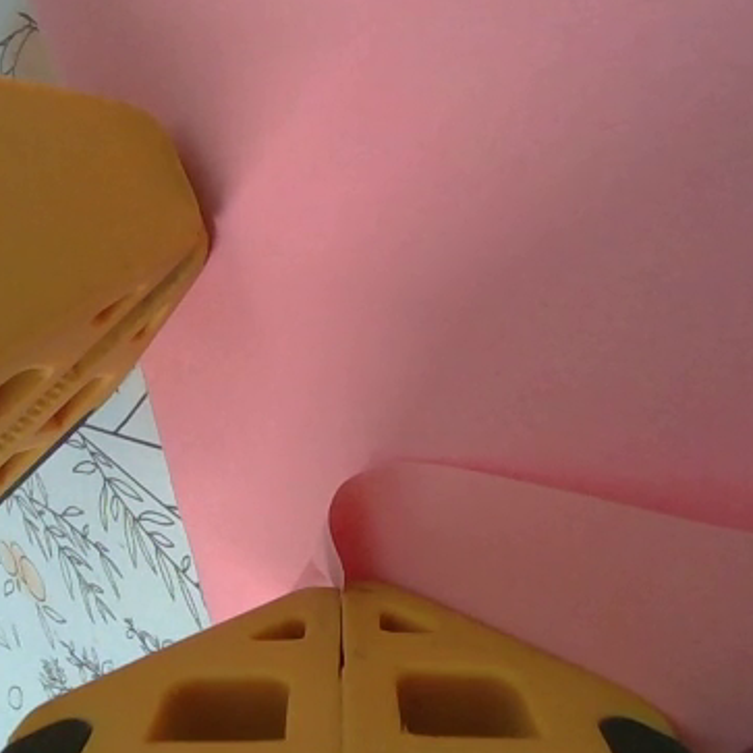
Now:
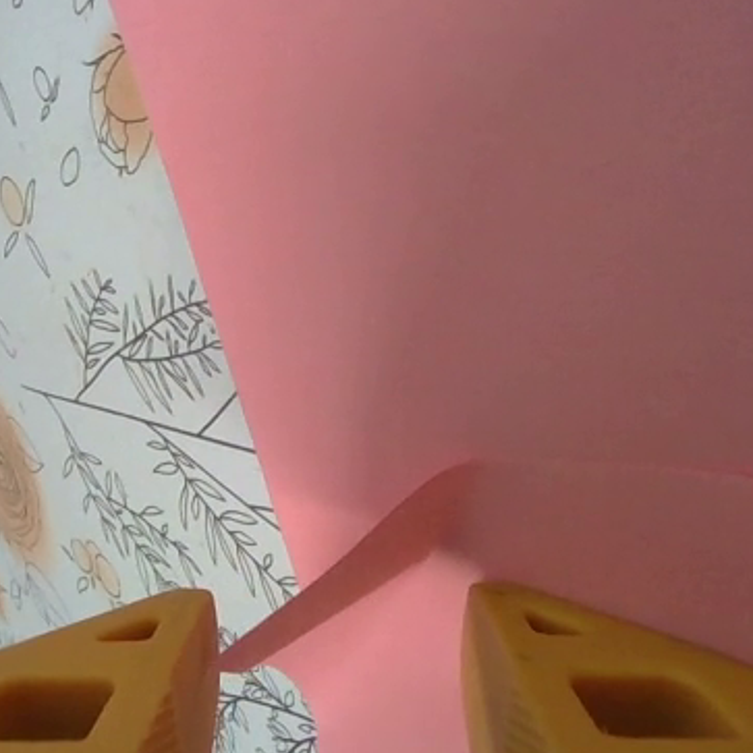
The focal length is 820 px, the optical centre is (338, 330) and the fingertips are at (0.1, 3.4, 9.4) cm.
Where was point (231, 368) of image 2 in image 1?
[143, 365]
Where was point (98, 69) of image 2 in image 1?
[6, 50]
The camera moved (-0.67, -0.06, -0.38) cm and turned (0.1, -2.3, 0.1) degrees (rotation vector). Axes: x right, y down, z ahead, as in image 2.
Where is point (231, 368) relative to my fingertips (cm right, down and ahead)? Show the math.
Same point in image 1: (143, 365)
Lens distortion: small
With the camera's turn undone = (143, 365) rotated by (-0.1, 2.3, -0.1) degrees = (178, 366)
Shift in x = 178 − 231 = -53 px
Pixels from centre = 178 − 338 = -160 px
Depth = (focal length × move right − pixels from centre × move ahead) ÷ shift = (820 × (-0.67) − (-160) × (-0.38)) ÷ (-53) = (-549.4 − 60.8) ÷ (-53) = -610.2 ÷ (-53) = 11.5 cm
Right of the camera = (x − centre x) × depth ÷ focal length = (231 − 338) × 11.5 ÷ 820 = -1.5 cm
Down from the camera = (y − centre y) × depth ÷ focal length = (368 − 330) × 11.5 ÷ 820 = 0.5 cm
From the fingertips = (right, down, depth) − fingertips = (-1.5, 0.5, 11.5) − (0.1, 3.4, 9.4) = (-1.6, -2.9, 2.1) cm
If I closed now, would that point be between the fingertips? no
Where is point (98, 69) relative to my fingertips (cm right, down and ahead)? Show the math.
Same point in image 1: (6, 50)
Lens distortion: small
With the camera's turn undone = (6, 50) rotated by (-0.1, 2.3, -0.1) degrees = (43, 56)
Shift in x = 43 − 98 = -55 px
Pixels from centre = 43 − 338 = -295 px
Depth = (focal length × move right − pixels from centre × move ahead) ÷ shift = (820 × (-0.67) − (-295) × (-0.38)) ÷ (-55) = (-549.4 − 112.1) ÷ (-55) = -661.5 ÷ (-55) = 12.0 cm
Right of the camera = (x − centre x) × depth ÷ focal length = (98 − 338) × 12.0 ÷ 820 = -3.5 cm
Down from the camera = (y − centre y) × depth ÷ focal length = (69 − 330) × 12.0 ÷ 820 = -3.8 cm
From the fingertips = (right, down, depth) − fingertips = (-3.5, -3.8, 12.0) − (0.1, 3.4, 9.4) = (-3.6, -7.2, 2.6) cm
If I closed now, would that point be between the fingertips? no
